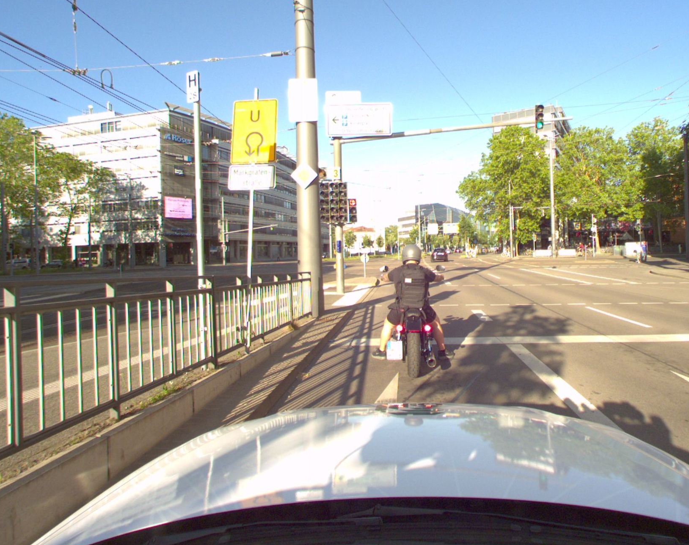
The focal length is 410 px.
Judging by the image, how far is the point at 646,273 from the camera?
19.9 meters

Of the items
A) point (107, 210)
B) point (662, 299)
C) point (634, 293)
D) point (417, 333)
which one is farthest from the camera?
point (107, 210)

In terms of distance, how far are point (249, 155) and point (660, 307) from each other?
32.6 ft

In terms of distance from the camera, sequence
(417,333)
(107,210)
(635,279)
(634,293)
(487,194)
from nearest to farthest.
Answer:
(417,333)
(634,293)
(635,279)
(487,194)
(107,210)

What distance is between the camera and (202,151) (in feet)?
14.9

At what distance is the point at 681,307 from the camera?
909cm

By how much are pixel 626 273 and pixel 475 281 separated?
9409 millimetres

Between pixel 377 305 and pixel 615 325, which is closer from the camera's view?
pixel 615 325

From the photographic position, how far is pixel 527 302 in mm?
10792

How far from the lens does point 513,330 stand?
23.9 ft

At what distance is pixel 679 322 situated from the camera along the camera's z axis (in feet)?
24.1

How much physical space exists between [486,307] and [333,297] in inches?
193

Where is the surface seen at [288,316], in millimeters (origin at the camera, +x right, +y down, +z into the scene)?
(-884, 722, 7254)

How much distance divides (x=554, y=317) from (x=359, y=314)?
436 centimetres

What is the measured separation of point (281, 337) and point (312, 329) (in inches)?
57.8

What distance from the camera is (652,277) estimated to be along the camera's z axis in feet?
57.0

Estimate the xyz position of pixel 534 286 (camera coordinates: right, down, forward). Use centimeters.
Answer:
(749, 56, 1526)

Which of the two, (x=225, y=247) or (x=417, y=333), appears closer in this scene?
(x=417, y=333)

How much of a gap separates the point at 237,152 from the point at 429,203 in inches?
1240

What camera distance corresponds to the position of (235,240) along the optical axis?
81.8 m

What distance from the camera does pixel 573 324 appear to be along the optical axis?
24.9 ft

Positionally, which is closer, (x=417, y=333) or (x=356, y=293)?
(x=417, y=333)

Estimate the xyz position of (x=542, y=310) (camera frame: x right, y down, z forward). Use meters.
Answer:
(4.86, 0.91, 9.49)
